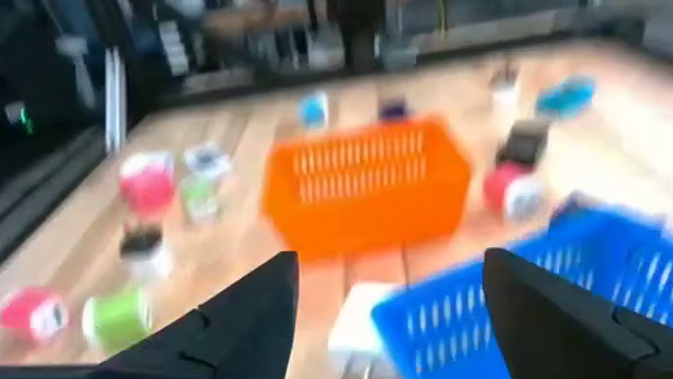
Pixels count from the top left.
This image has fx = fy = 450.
(1) Point column 219, row 179 vs point column 127, row 290: is the first one nearer the camera?
Solution: no
(2) Point column 94, row 227 vs point column 95, row 116: is the first one nearer the camera?
Solution: yes
(3) Point column 227, row 10 vs point column 106, row 84: is the first one nearer the camera?
Solution: no
(4) Say the depth of point column 589, row 120. Roughly is fine.
Solution: Close to 46 centimeters.
(5) Give me the direct distance from point column 219, row 179 to point column 227, row 10. Roughly is fine.
Solution: 135 centimeters or so.
